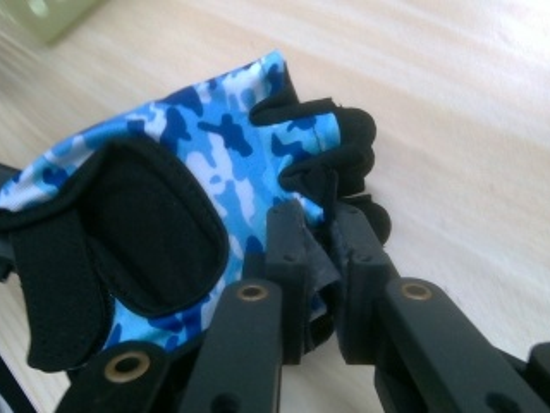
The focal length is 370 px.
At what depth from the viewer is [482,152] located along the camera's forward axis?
0.471 ft

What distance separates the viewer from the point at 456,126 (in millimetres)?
151

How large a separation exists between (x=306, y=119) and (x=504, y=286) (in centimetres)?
8.7

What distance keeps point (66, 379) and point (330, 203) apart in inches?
4.96

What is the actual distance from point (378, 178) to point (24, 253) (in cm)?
12.0

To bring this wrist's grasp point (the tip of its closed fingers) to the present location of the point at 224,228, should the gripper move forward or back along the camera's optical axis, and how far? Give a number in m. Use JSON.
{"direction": "back", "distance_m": 0.024}

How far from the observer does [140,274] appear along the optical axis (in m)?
0.09

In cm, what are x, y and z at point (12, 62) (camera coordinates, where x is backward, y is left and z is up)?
(-24.0, 16.9, 9.3)

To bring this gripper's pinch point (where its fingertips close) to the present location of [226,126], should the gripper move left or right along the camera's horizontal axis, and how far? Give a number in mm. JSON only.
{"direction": "left", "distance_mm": 22}

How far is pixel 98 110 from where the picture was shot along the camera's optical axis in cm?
20.2

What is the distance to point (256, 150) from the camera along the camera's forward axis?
96mm

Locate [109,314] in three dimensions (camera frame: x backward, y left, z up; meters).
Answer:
(-0.087, 0.039, -0.025)

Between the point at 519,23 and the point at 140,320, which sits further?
the point at 519,23

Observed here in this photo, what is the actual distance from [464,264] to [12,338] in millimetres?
180

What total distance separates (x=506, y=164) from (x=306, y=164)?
9.2 centimetres

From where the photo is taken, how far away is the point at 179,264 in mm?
89

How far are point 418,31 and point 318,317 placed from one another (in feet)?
0.50

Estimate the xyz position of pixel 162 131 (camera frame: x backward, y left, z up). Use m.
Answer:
(-0.092, 0.028, 0.018)

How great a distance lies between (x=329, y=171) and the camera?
93 mm

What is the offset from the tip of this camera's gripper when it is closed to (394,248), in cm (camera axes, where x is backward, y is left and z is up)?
(-2.3, -3.4, -0.9)

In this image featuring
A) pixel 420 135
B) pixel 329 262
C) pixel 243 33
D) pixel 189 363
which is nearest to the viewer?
pixel 189 363

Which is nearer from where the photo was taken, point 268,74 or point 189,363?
point 189,363

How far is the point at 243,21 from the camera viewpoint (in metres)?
0.21

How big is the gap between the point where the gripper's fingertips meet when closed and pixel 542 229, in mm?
84

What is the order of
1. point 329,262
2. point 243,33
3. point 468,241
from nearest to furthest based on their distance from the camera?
1. point 329,262
2. point 468,241
3. point 243,33

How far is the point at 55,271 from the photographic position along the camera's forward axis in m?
0.09

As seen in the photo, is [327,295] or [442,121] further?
[442,121]
